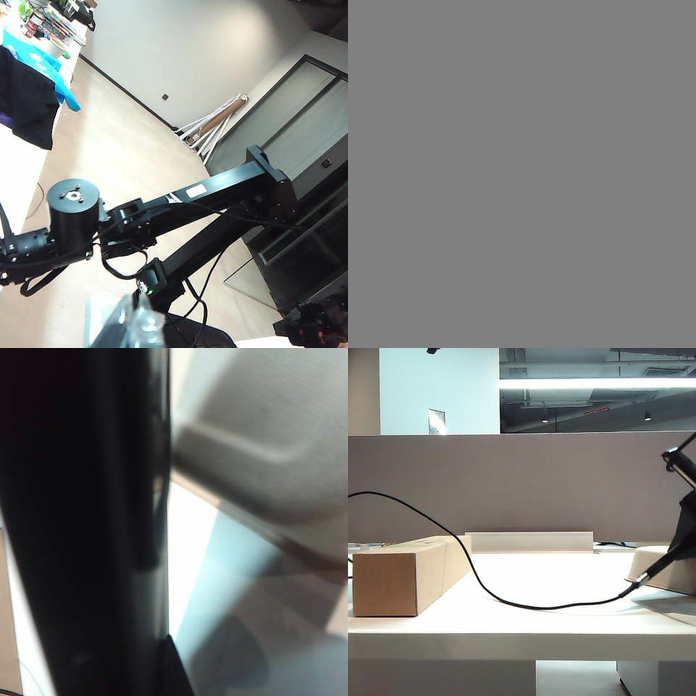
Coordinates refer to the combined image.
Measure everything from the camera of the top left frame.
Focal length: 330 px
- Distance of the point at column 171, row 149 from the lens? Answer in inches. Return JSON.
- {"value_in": 183.7}
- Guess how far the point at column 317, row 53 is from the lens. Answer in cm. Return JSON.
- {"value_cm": 454.8}
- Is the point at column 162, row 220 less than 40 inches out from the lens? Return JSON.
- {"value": true}
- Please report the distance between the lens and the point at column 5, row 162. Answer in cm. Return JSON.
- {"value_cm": 73.9}
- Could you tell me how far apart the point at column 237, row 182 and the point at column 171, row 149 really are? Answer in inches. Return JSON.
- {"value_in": 165.2}
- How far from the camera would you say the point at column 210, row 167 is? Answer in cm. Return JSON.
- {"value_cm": 503.8}
